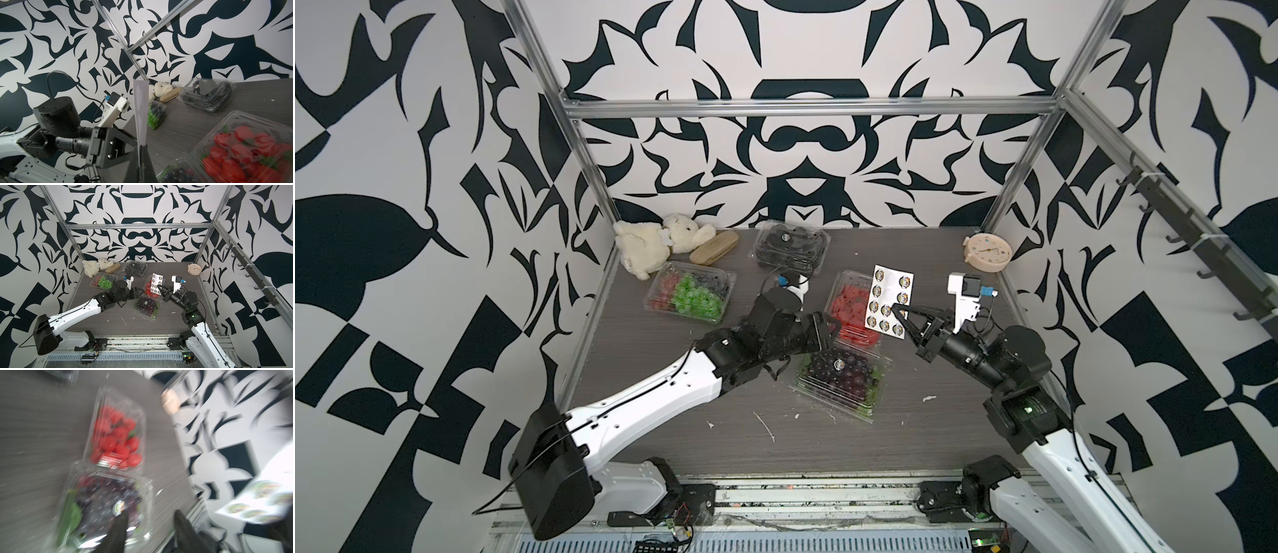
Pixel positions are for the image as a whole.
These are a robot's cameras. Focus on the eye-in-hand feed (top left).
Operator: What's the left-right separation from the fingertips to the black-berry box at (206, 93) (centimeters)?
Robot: Right by 26.8 cm
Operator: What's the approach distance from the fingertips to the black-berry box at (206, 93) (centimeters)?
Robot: 31.9 cm
